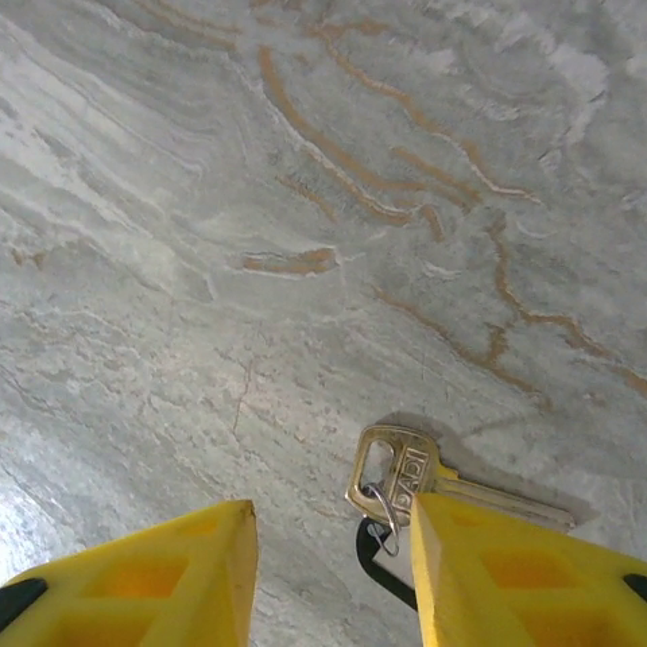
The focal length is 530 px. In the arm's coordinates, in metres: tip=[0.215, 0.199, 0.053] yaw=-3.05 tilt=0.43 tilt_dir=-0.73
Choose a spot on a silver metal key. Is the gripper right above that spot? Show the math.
Silver metal key: pixel (399, 473)
Going straight down, the gripper lands at: (379, 445)
Error right in the picture ≈ 0.005 m
Error up in the picture ≈ -0.008 m
Picture right, in the arm's axes = (cos(yaw), sin(yaw)) = (cos(-3.05), sin(-3.05)) = (-0.996, -0.091)
Picture up, in the arm's axes = (-sin(yaw), cos(yaw)) = (0.091, -0.996)
Move = error right * picture right + error up * picture up = 0.005 * (-0.996, -0.091) + (-0.008) * (0.091, -0.996) = (-0.006, 0.008) m
Goal = tip + move = (0.215, 0.199) + (-0.006, 0.008) = (0.209, 0.207) m
Distance to move = sqrt((-0.006)^2 + 0.008^2) = 0.010 m
Lined up (within 0.02 m)? 0.010 < 0.02, so yes
